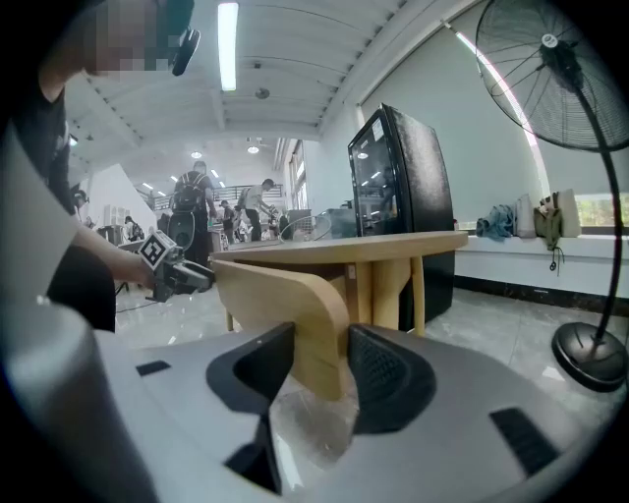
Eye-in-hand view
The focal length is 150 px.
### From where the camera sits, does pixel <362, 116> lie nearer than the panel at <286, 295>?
nope

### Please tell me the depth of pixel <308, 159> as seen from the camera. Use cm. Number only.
368.1

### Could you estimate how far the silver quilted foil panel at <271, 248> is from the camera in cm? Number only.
not found

